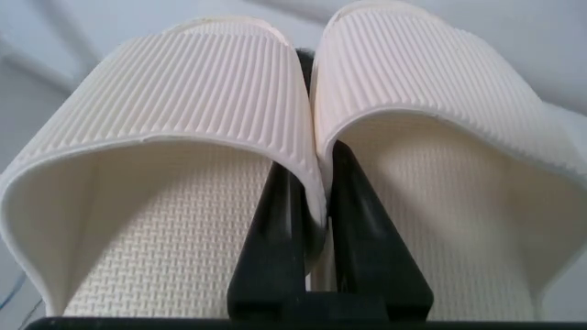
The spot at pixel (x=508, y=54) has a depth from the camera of 313 mm.
